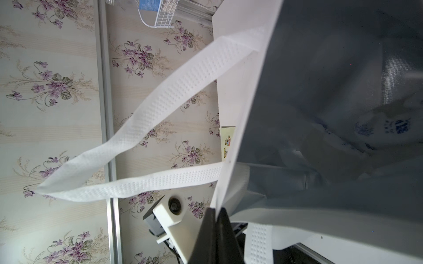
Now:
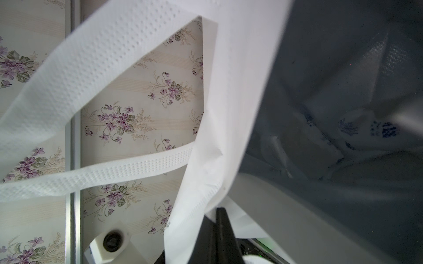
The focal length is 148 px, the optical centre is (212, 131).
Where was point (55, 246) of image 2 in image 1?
[99, 239]
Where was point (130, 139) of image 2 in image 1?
[155, 143]
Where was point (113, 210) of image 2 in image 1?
[144, 208]
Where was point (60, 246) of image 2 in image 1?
[104, 239]
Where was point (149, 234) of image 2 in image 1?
hidden
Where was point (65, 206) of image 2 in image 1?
[106, 204]
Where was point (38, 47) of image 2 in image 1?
[75, 67]
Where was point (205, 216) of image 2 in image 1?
moved
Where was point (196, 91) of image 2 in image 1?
[210, 94]
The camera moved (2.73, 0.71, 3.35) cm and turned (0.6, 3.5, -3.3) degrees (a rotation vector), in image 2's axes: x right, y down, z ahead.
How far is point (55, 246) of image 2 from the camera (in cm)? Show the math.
In image 1: (99, 239)
Lens distortion: small, but non-square pixels can throw off triangulation
Estimated depth ≈ 38.6 cm
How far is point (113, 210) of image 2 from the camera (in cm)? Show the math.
In image 1: (144, 208)
Lens distortion: small, but non-square pixels can throw off triangulation
Estimated depth ≈ 45.9 cm
